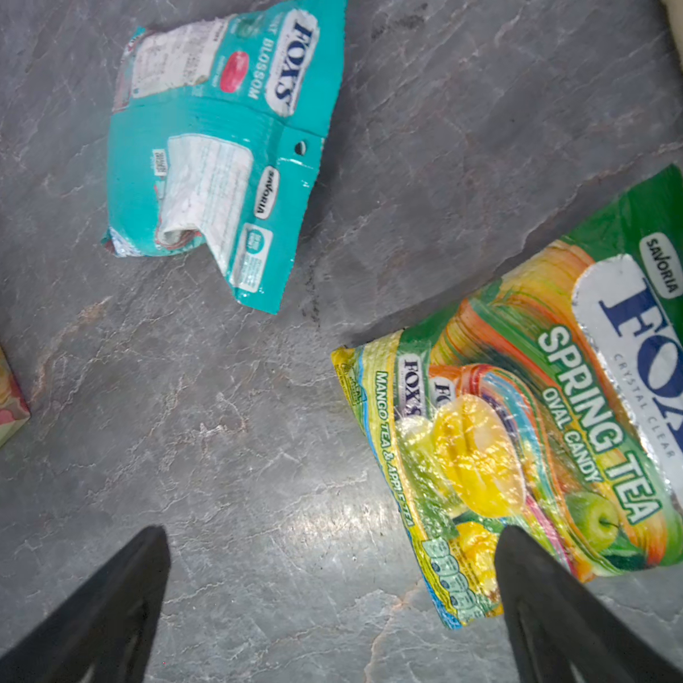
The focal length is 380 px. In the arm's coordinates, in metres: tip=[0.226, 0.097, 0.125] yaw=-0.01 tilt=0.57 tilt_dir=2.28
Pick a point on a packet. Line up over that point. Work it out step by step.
Packet: pixel (570, 411)
Where the gripper would land: (398, 440)
Error right in the picture ≈ 0.065 m
Error up in the picture ≈ 0.019 m
Picture right, in the arm's axes = (cos(yaw), sin(yaw)) = (cos(-0.01), sin(-0.01)) = (1.000, -0.010)
Picture up, in the arm's axes = (-sin(yaw), cos(yaw)) = (0.010, 1.000)
Move = error right × picture right + error up × picture up = 0.065 × (1.000, -0.010) + 0.019 × (0.010, 1.000) = (0.065, 0.018) m
Target = tip + move = (0.226, 0.097) + (0.065, 0.018) = (0.291, 0.115) m
Length of the move = √(0.065² + 0.018²) = 0.067 m
Lined up before moving (within 0.02 m)? 0.067 ≥ 0.02, so no
